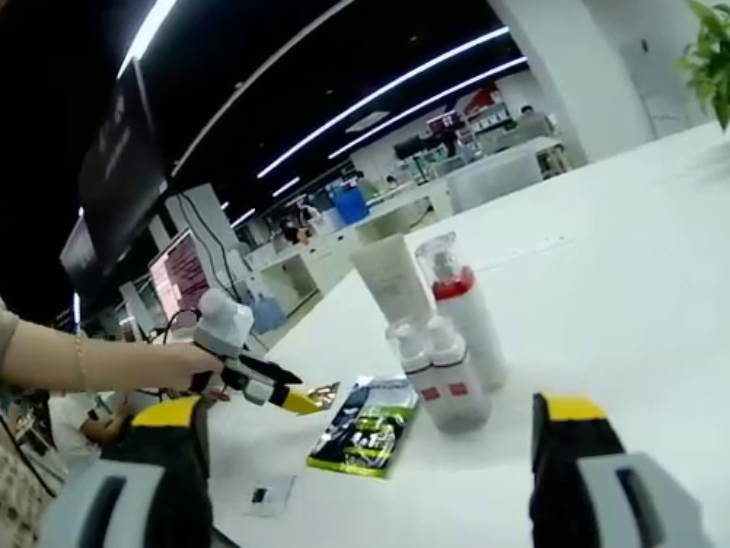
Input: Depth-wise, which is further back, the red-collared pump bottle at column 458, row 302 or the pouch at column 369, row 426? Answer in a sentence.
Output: The pouch is more distant.
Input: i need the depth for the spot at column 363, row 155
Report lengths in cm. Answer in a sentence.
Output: Its depth is about 531.5 cm.
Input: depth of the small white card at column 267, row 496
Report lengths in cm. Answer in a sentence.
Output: The depth is 26.9 cm.
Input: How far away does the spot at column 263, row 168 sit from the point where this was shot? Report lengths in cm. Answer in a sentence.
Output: The depth is 495.9 cm.
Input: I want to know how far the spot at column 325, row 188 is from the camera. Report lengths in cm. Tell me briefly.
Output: 510.3 cm, roughly.
